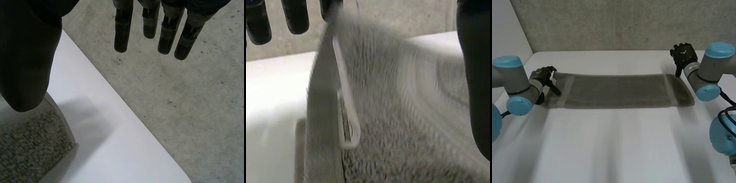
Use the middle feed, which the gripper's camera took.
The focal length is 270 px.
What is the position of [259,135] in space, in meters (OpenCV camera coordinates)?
(-0.094, 0.038, 0.219)

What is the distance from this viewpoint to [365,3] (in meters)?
0.523

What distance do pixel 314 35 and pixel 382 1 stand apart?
0.147 metres

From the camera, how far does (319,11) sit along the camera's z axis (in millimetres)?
505

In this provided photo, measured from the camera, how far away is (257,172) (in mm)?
170

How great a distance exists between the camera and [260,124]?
0.782 ft

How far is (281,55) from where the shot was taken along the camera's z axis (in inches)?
20.17

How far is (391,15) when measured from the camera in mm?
542

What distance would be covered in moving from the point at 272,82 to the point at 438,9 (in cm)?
36.9

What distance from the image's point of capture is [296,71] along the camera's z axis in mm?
411

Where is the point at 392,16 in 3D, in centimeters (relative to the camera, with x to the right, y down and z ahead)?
(4.6, -14.8, 54.3)

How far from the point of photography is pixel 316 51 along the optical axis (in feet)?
1.723

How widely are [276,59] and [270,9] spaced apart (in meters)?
0.093

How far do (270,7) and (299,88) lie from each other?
0.233 meters

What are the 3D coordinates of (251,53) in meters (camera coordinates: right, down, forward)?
(-0.226, -0.075, 0.498)

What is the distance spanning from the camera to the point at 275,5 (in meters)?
0.484
